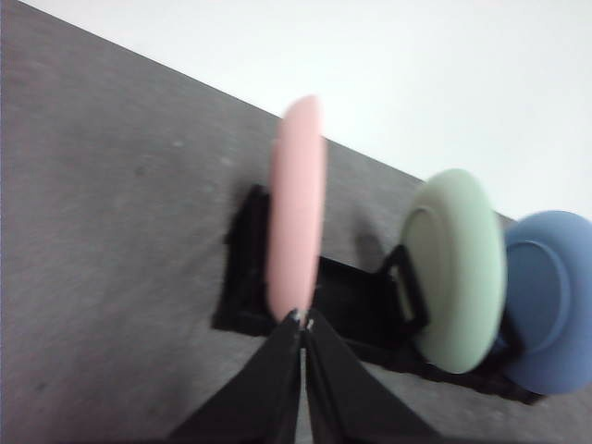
Does pushing the gripper 73cm ahead make its fingertips undershoot the blue plate at (x=548, y=244)? Format: JSON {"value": false}
So in this shot, is the blue plate at (x=548, y=244) right or left of the black rack at (x=358, y=301)? Format: JSON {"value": "right"}
